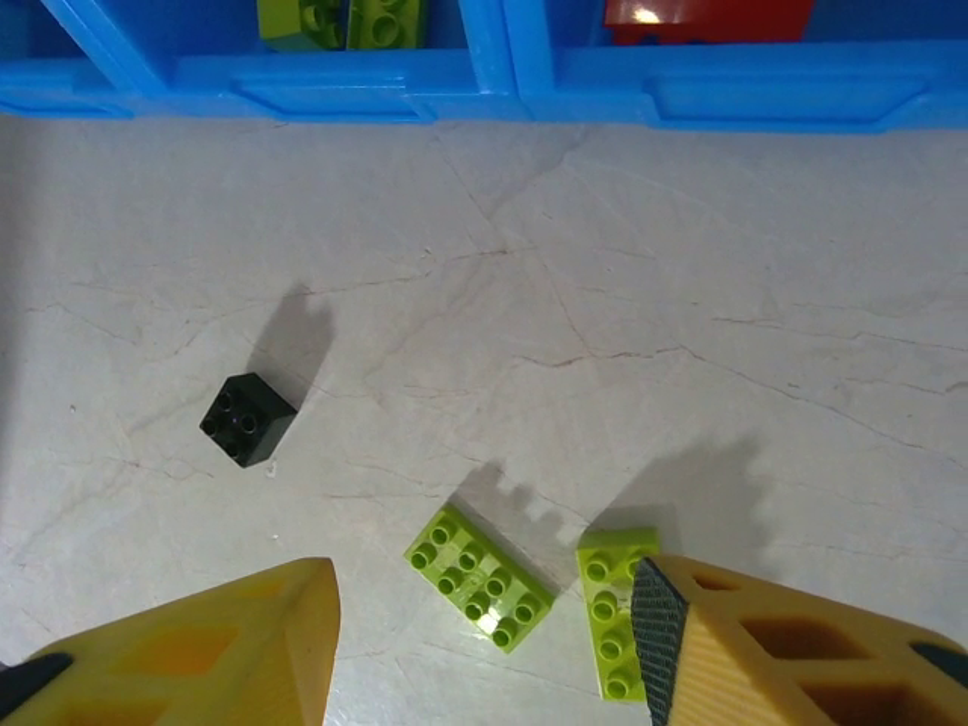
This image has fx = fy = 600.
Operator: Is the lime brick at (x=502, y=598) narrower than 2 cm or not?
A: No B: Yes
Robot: A
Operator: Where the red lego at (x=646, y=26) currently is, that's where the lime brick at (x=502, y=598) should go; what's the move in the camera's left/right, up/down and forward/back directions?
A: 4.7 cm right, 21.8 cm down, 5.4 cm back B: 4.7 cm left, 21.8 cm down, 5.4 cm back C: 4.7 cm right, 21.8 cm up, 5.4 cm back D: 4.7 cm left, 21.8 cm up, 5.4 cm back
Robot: C
